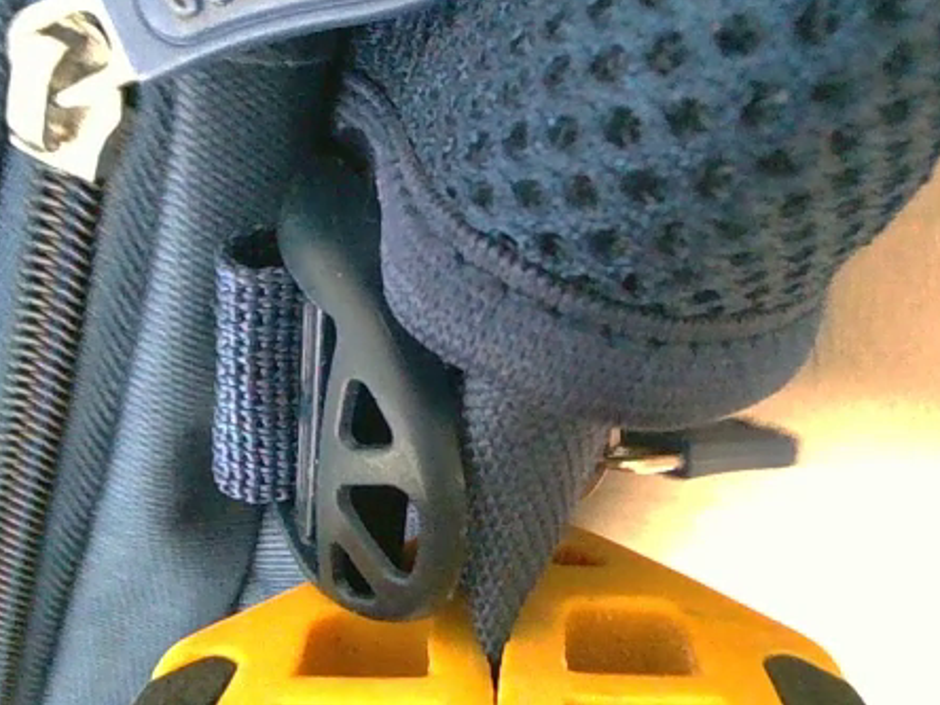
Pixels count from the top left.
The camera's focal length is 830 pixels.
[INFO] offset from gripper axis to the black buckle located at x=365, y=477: 12 mm to the left; 28 mm up
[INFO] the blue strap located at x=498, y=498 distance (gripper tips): 34 mm
